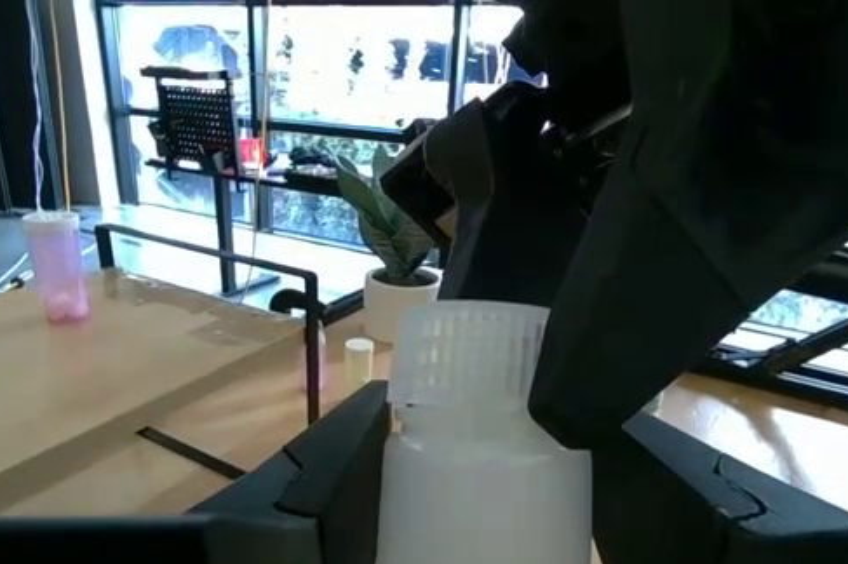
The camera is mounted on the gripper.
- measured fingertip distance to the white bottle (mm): 31
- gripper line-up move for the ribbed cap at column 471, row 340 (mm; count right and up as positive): (-4, 22)
